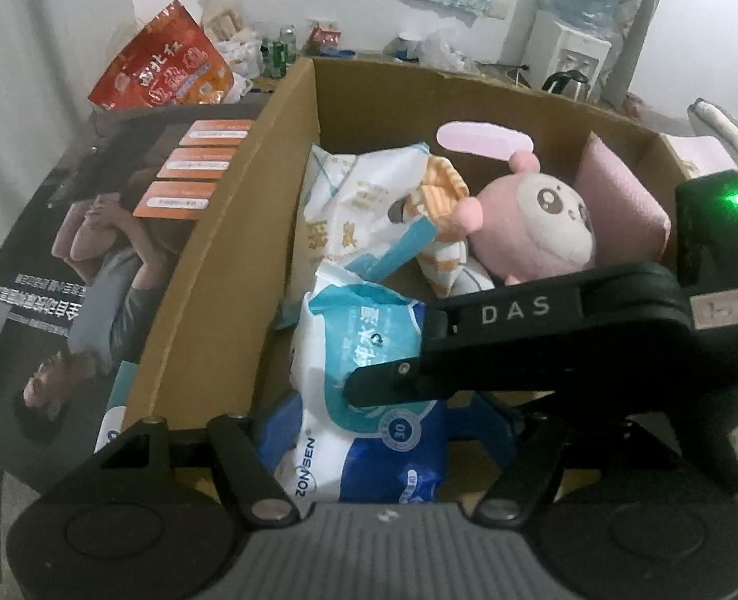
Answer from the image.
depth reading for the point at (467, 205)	229 millimetres.
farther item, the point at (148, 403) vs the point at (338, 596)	The point at (148, 403).
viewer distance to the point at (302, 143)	237 millimetres.
